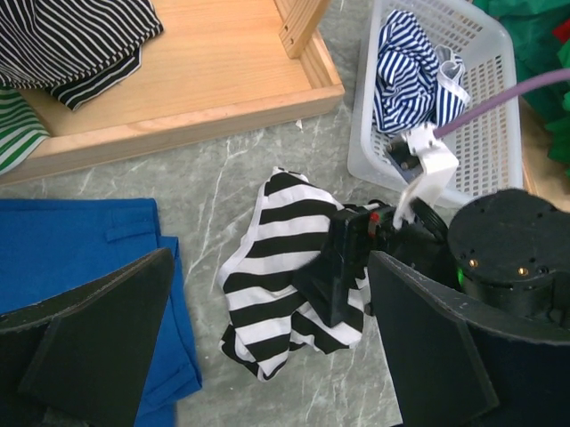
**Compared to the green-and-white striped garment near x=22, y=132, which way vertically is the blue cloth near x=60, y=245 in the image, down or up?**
Down

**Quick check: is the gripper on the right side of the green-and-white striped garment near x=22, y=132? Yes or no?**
Yes

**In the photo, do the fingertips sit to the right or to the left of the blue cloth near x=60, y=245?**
Right

